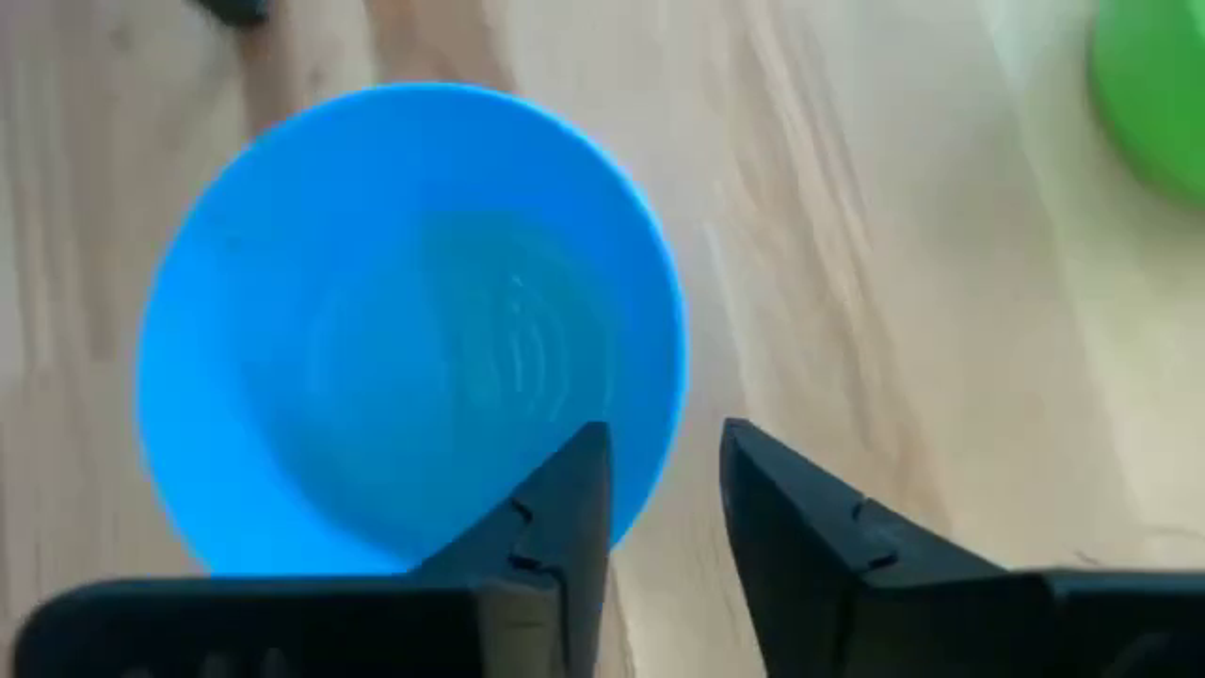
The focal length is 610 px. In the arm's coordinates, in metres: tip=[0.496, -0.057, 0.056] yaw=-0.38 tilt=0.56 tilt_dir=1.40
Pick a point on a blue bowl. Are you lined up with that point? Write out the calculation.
Blue bowl: pixel (417, 307)
Going straight down, the gripper lands at: (680, 447)
Offset right in the picture ≈ -0.070 m
Offset up in the picture ≈ 0.037 m
Picture right, in the arm's axes = (cos(yaw), sin(yaw)) = (cos(-0.38), sin(-0.38)) = (0.929, -0.371)
Picture up, in the arm's axes = (-sin(yaw), cos(yaw)) = (0.371, 0.929)
Move = offset right × picture right + offset up × picture up = -0.070 × (0.929, -0.371) + 0.037 × (0.371, 0.929) = (-0.051, 0.060) m
New position = tip + move = (0.496, -0.057) + (-0.051, 0.060) = (0.445, 0.003) m
Distance to move = √((-0.051)² + 0.060²) = 0.079 m
Lined up (within 0.02 m)? 0.079 ≥ 0.02, so no
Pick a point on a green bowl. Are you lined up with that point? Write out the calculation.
Green bowl: pixel (1149, 49)
Going straight down, the gripper lands at: (680, 447)
Offset right in the picture ≈ 0.117 m
Offset up in the picture ≈ 0.096 m
Picture right, in the arm's axes = (cos(yaw), sin(yaw)) = (cos(-0.38), sin(-0.38)) = (0.929, -0.371)
Picture up, in the arm's axes = (-sin(yaw), cos(yaw)) = (0.371, 0.929)
Move = offset right × picture right + offset up × picture up = 0.117 × (0.929, -0.371) + 0.096 × (0.371, 0.929) = (0.144, 0.046) m
New position = tip + move = (0.496, -0.057) + (0.144, 0.046) = (0.640, -0.011) m
Distance to move = √(0.144² + 0.046²) = 0.151 m
Lined up (within 0.02 m)? 0.151 ≥ 0.02, so no
